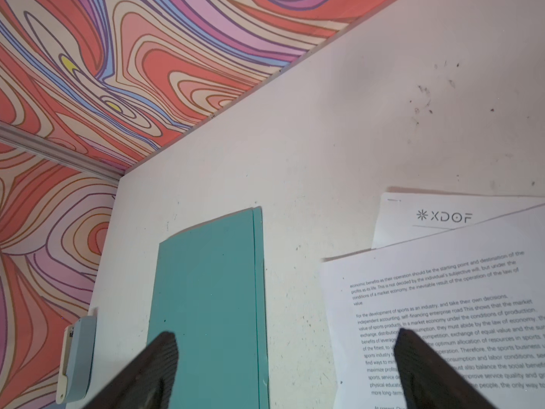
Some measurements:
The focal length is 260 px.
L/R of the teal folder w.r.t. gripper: Left.
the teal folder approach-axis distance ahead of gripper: 0.224m.
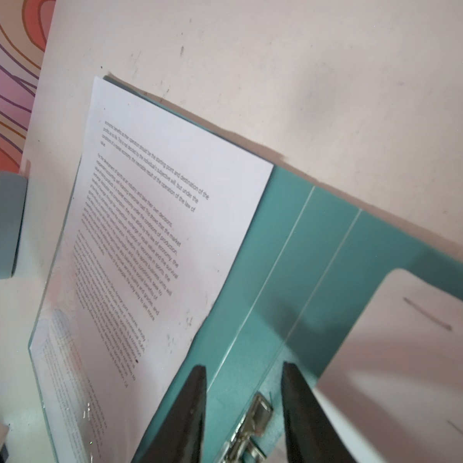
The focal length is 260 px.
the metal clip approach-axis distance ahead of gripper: 0.005m.
